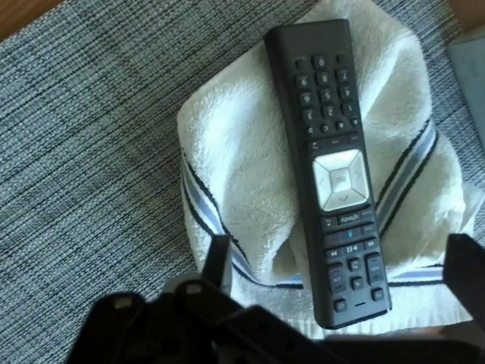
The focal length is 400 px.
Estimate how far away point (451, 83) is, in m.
0.302
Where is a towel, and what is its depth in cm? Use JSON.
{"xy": [237, 180], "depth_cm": 25.8}
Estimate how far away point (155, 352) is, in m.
0.111
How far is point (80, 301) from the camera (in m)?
0.272
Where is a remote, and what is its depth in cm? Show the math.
Pixel: (309, 46)
Edges: (305, 23), (350, 324)
Span in pixels = sqrt((350 - 305)**2 + (324 - 23)**2) = 304 px
True span ~ 18.7 cm
Depth = focal length * true span / span in pixels = 400 * 18.7 / 304 = 24.6 cm
